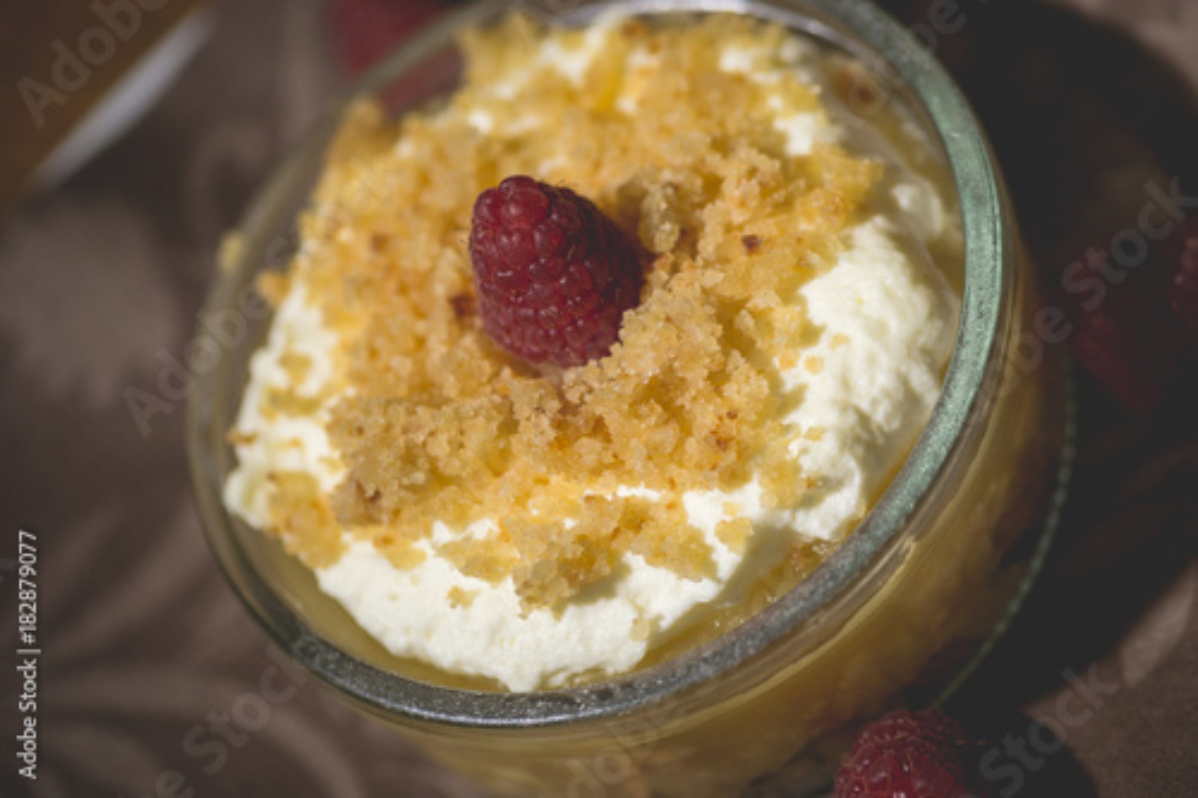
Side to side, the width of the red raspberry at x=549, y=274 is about 1.6cm.
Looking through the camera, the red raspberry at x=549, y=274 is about 18.2cm away.
